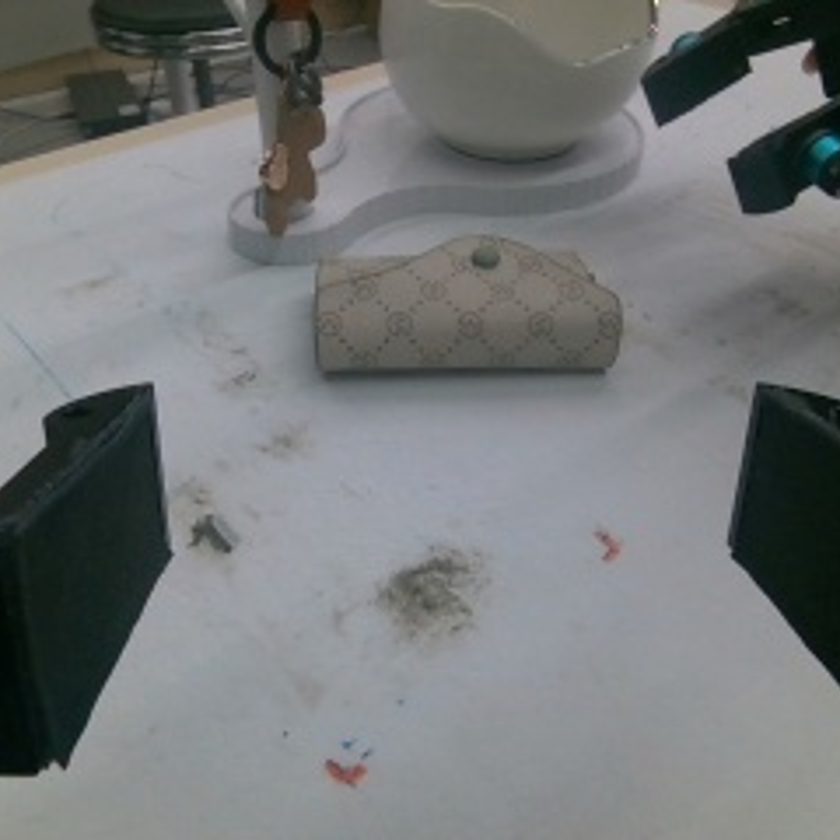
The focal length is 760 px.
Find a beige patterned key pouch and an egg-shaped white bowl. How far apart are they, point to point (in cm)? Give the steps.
Beige patterned key pouch: at (488, 306), depth ≈ 26.5 cm
Egg-shaped white bowl: at (512, 71), depth ≈ 33.7 cm
Gap in the image plane ≈ 11.7 cm
Depth gap = 33.7 - 26.5 = 7.2 cm
Distance = √(gap in the image plane² + depth gap²) = √(11.7² + 7.2²) = 13.7 cm
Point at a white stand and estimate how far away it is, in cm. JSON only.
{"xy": [393, 176], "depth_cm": 37.6}
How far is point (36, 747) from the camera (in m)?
0.071
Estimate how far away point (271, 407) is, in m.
0.267
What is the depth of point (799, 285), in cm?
32.8
